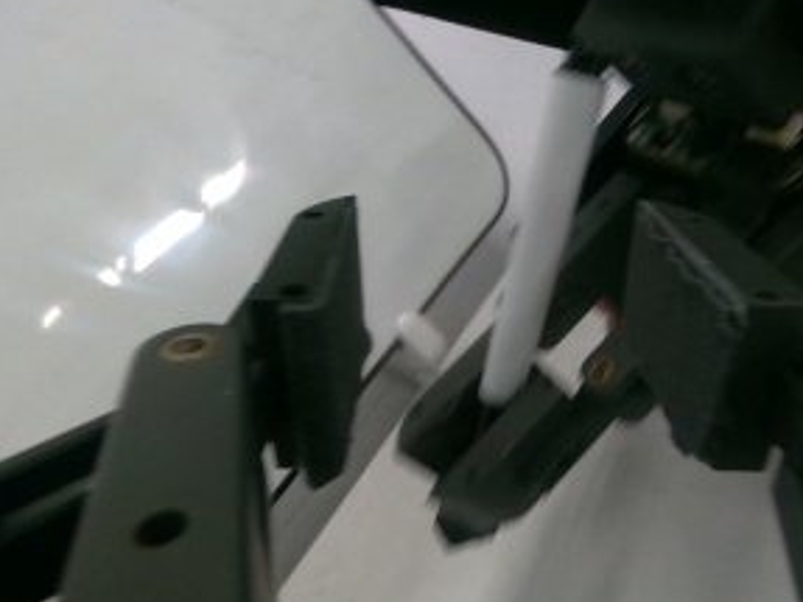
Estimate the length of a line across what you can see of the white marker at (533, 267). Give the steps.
Real span ≈ 7.2 cm
Endpoints: (500, 404), (581, 72)
Apparent span = √((581 − 500)² + (404 − 72)²) = 342 px
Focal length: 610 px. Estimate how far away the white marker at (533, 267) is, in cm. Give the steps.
Depth = focal length × real span ÷ apparent span = 610 × 7.2 ÷ 342 = 12.8 cm
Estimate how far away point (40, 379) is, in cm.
17.0
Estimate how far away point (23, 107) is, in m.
0.188
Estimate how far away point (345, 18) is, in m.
0.271
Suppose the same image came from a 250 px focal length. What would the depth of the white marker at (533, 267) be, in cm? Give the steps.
Depth = focal length × real span ÷ apparent span = 250 × 7.2 ÷ 342 = 5.3 cm
